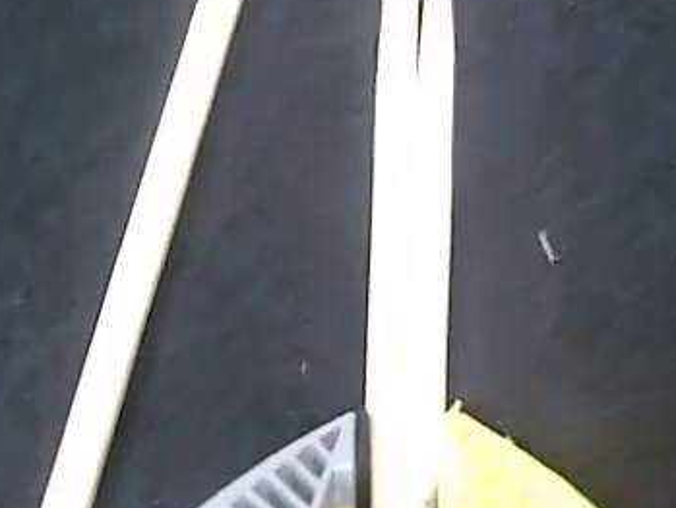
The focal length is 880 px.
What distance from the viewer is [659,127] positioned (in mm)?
148

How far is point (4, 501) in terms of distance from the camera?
15.2 centimetres

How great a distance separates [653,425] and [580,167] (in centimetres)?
4.5

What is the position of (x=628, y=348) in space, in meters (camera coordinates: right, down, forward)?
(0.048, 0.016, 0.142)

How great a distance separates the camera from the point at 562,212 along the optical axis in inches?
5.74

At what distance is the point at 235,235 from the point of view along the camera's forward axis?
0.16 meters

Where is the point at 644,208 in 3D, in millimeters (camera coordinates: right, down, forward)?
(52, -8, 146)

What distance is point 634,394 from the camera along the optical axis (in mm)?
141

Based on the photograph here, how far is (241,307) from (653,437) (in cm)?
7.3

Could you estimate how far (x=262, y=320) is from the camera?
6.11 inches

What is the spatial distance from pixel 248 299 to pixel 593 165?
6.4cm

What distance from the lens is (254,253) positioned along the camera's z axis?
0.16 metres

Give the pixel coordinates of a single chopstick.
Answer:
(157, 216)

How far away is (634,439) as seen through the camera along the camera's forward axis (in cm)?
14.0
